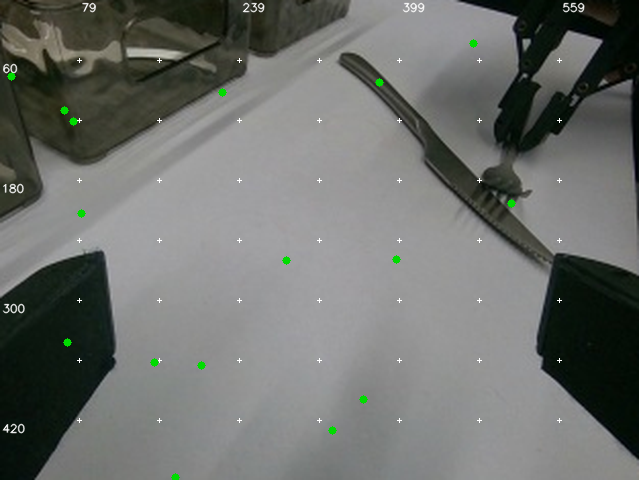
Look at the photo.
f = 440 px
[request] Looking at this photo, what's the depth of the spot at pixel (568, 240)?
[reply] 0.243 meters
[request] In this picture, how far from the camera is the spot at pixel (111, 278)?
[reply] 0.174 meters
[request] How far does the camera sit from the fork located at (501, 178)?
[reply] 0.265 meters
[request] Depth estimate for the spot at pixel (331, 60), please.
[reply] 0.351 meters
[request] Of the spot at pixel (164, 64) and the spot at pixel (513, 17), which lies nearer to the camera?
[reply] the spot at pixel (164, 64)
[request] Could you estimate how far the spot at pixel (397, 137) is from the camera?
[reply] 0.286 meters
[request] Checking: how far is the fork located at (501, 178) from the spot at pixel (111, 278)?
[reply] 0.217 meters
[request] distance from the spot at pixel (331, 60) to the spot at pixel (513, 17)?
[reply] 0.272 meters
